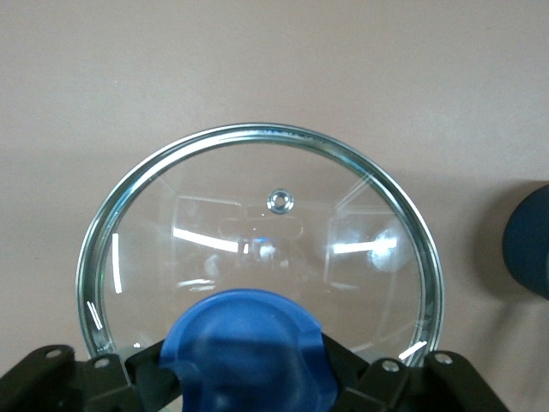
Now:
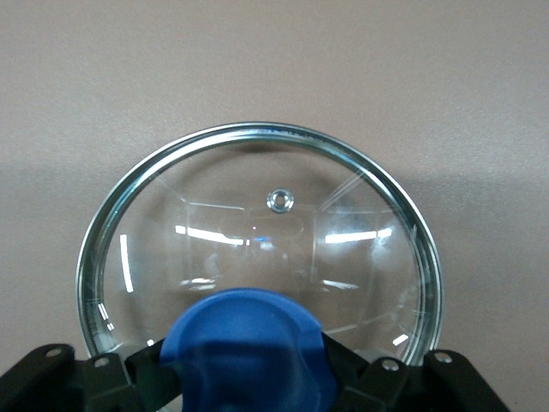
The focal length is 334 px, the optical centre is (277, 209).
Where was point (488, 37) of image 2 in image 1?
[370, 72]
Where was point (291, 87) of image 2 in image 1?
[283, 91]
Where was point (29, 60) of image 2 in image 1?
[171, 76]
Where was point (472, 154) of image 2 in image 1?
[362, 124]
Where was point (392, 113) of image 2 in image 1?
[327, 104]
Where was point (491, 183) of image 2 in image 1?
[371, 137]
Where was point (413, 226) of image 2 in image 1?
moved
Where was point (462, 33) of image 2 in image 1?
[359, 70]
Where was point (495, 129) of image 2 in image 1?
[373, 113]
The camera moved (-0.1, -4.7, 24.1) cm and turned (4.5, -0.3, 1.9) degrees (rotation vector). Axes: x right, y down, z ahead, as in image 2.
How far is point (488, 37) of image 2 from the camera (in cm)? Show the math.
In image 1: (370, 72)
Lens distortion: small
Corrected for the turn = (370, 72) rotated by (-4.5, 0.3, -1.9) degrees = (365, 99)
Disparity in x = 365 - 488 = -123 px
Pixels from centre = 365 - 277 = 88 px
Depth = (focal length * move right - pixels from centre * move ahead) / disparity = (334 * (-0.1) - 88 * 24.1) / (-123) = (-33.4 - 2120.8) / (-123) = -2154.2 / (-123) = 17.5 cm
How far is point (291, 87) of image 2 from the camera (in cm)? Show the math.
In image 1: (283, 91)
Lens distortion: small
Corrected for the turn = (283, 91) rotated by (-4.5, 0.3, -1.9) degrees = (281, 120)
Disparity in y = 120 - 87 = 33 px
Pixels from centre = 120 - 209 = -89 px
Depth = (focal length * move down - pixels from centre * move ahead) / disparity = (334 * (-4.7) - (-89) * 24.1) / 33 = (-1569.8 - (-2144.9)) / 33 = 575.1 / 33 = 17.4 cm
